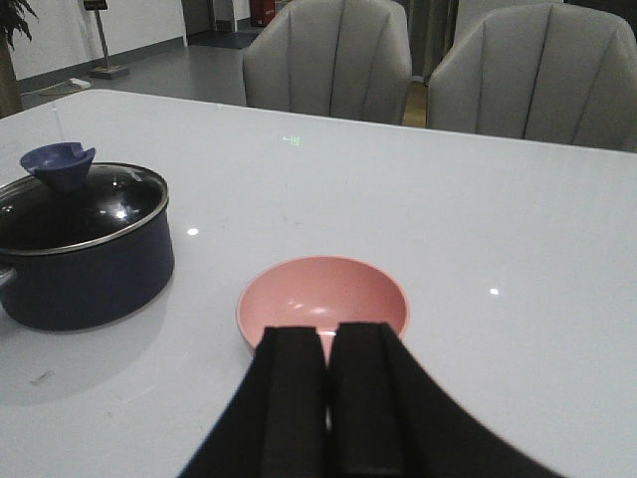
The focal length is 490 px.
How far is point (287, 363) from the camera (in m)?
0.097
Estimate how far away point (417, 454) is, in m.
0.072
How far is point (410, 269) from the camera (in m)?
0.522
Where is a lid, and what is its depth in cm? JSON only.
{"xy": [120, 196], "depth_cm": 46.7}
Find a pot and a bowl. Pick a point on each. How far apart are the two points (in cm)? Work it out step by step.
Pot: at (87, 256), depth ~ 39.9 cm
Bowl: at (317, 291), depth ~ 43.9 cm
Offset in the image plane ~ 18.9 cm
Depth offset = 43.9 - 39.9 = 4.0 cm
Distance = sqrt(offset in the image plane**2 + depth offset**2) = sqrt(18.9**2 + 4.0**2) = 19.3 cm
